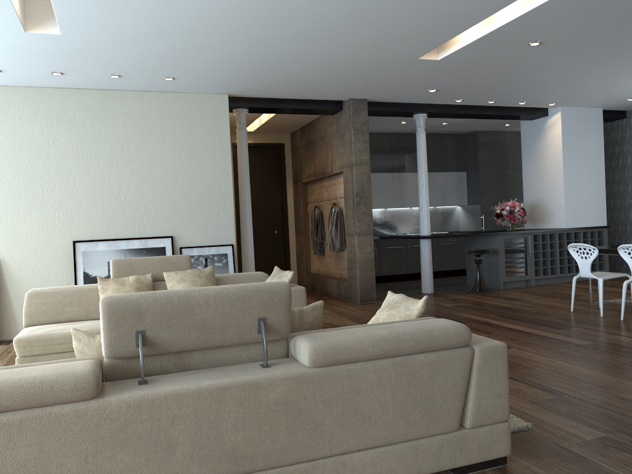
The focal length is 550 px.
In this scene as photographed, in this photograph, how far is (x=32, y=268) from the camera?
652cm

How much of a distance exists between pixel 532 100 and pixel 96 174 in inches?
258

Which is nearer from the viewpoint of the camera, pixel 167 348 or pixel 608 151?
pixel 167 348

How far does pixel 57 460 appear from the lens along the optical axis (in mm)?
1927

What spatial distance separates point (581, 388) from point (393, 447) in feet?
6.42

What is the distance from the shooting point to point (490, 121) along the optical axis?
10419 mm

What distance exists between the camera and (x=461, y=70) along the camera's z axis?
668 cm

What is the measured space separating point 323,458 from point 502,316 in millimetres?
4761

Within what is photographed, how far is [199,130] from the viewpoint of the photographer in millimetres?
7186

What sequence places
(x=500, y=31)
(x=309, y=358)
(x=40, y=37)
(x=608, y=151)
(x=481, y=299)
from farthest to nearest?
(x=608, y=151), (x=481, y=299), (x=500, y=31), (x=40, y=37), (x=309, y=358)

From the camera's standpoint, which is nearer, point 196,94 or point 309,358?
point 309,358

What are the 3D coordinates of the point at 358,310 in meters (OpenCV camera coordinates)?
(0.58, 1.00, 7.44)

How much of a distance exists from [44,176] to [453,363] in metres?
5.78

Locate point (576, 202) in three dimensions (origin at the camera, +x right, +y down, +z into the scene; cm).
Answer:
(445, -59, 936)

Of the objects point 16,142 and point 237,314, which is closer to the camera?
point 237,314

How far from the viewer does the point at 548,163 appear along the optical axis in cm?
955

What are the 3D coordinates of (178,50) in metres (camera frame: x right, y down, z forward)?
(-1.38, -1.86, 5.46)

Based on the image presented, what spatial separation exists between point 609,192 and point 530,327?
614 cm

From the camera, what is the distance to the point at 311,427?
2.25m

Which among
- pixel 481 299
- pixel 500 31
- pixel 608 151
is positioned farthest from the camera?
pixel 608 151

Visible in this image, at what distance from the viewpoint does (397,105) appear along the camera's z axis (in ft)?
27.9

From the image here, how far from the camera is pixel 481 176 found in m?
11.4

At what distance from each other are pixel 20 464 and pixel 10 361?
3979mm
